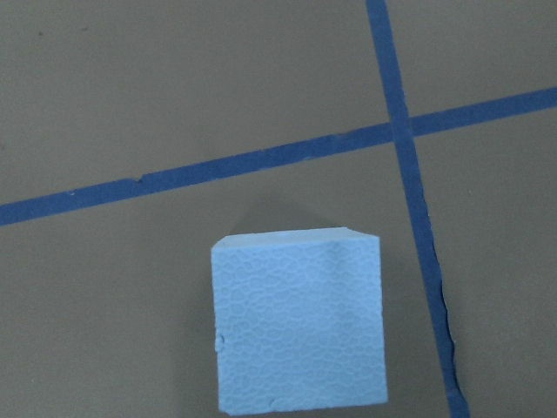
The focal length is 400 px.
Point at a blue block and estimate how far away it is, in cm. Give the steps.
Position in the image: (298, 308)
Edges: (215, 325), (381, 316)
Apparent size = sqrt((381 - 215)^2 + (325 - 316)^2) = 166 px
True size ≈ 5.9 cm
Distance from the camera = focal length * true size / apparent size = 400 * 5.9 / 166 = 14.2 cm
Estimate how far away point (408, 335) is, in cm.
20.6
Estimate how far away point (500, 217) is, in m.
0.205
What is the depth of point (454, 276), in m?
0.205
